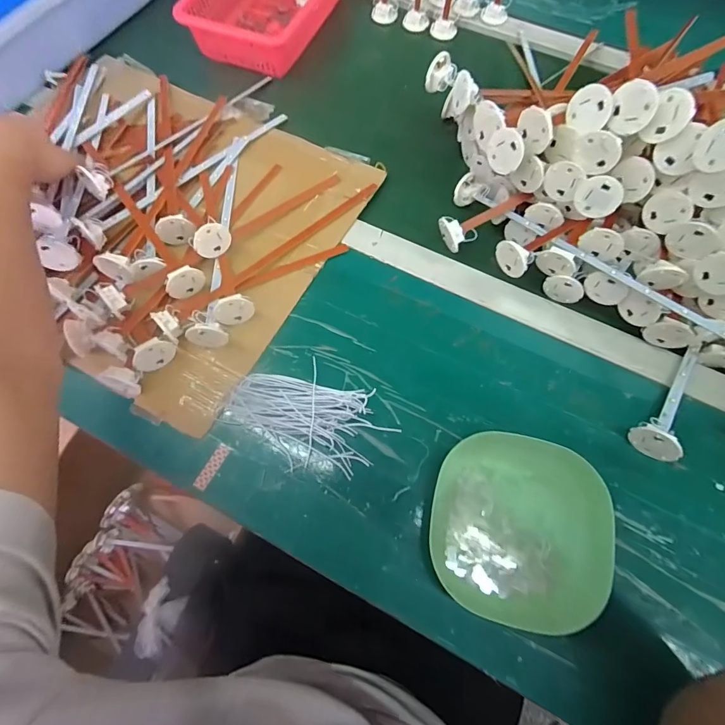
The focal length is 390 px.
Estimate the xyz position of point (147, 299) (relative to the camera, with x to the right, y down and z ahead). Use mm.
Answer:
(-223, -65, 405)

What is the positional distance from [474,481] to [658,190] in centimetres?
32.2

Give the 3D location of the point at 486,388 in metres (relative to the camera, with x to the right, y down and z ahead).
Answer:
(0.123, 0.025, 0.385)

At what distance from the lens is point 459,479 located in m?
0.351

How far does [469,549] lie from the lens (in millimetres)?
335

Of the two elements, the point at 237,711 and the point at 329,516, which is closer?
the point at 237,711

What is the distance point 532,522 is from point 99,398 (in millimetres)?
425

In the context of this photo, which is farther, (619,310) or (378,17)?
(378,17)

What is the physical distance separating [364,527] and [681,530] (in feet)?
0.902

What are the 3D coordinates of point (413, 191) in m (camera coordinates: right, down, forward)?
(0.062, -0.207, 0.472)

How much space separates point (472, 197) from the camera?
45.2 cm

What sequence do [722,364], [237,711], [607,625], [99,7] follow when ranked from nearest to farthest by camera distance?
[237,711], [607,625], [722,364], [99,7]

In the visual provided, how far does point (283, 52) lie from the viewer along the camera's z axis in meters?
0.535

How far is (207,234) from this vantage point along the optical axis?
0.399 m

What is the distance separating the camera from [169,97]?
53.0 cm

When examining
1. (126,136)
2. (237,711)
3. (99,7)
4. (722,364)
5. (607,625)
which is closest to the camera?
(237,711)

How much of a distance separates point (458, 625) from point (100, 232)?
511 millimetres

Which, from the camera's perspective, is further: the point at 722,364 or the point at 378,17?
the point at 378,17

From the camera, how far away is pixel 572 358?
0.409m

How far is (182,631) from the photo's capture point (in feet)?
1.570

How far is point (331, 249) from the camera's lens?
0.440 metres

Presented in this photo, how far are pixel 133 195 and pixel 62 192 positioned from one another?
0.259 ft

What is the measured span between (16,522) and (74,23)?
2.183ft
